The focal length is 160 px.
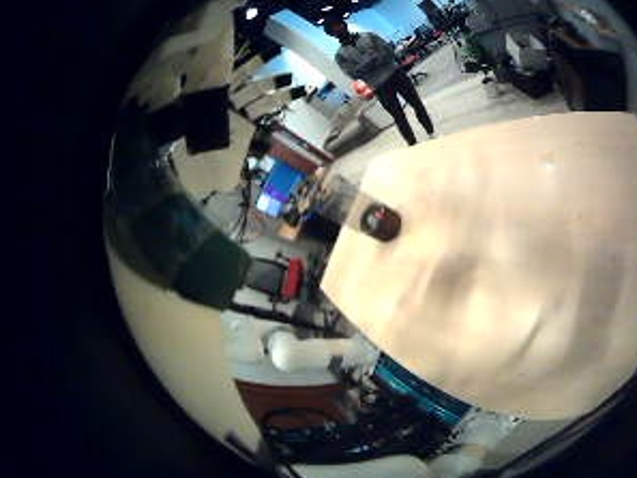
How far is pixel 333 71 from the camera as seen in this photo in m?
2.196

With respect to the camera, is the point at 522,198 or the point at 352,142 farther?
the point at 352,142

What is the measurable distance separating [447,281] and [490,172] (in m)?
0.309

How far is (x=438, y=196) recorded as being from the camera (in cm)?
35.9

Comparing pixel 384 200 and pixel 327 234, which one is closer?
pixel 384 200

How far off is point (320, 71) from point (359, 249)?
3.711 metres

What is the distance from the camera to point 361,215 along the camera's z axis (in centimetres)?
42.4

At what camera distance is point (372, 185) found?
28.10 inches

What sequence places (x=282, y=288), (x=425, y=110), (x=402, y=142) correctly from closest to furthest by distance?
(x=425, y=110)
(x=402, y=142)
(x=282, y=288)

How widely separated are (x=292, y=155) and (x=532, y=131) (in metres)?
4.172

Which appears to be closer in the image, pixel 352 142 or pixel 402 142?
pixel 402 142

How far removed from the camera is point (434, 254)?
13.23 inches

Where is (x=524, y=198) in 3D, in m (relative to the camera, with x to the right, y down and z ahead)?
(0.405, -0.062, 0.134)

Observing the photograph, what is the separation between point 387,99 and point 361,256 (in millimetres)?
1384

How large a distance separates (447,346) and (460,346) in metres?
0.030

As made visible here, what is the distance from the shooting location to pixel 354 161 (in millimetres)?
2864

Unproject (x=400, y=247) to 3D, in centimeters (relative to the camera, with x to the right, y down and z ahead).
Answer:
(24.2, 3.4, 45.3)

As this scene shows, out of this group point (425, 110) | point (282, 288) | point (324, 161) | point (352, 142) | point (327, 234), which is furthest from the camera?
point (324, 161)

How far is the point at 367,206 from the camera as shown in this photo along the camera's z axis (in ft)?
1.381

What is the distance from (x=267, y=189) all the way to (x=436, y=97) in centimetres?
277.6

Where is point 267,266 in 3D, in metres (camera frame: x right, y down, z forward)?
(-0.697, 0.374, 2.288)

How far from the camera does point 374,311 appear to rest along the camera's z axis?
47.8 cm

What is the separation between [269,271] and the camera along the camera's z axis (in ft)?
7.474
